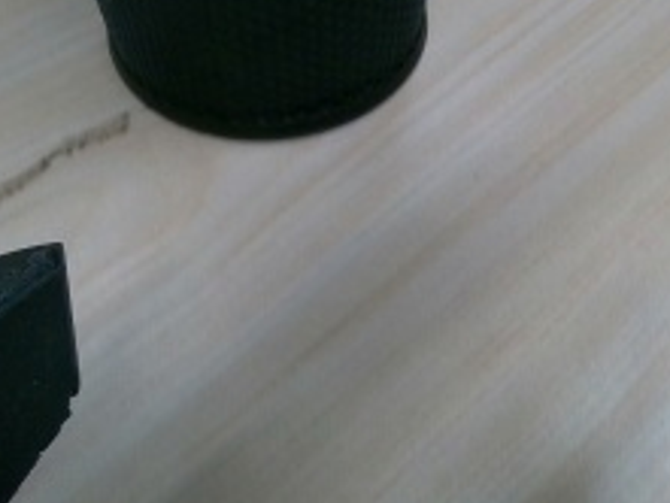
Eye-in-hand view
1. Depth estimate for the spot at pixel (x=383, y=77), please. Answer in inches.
6.3 inches
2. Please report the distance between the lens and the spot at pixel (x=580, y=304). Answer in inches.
5.5 inches
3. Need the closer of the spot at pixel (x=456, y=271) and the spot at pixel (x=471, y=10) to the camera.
the spot at pixel (x=456, y=271)
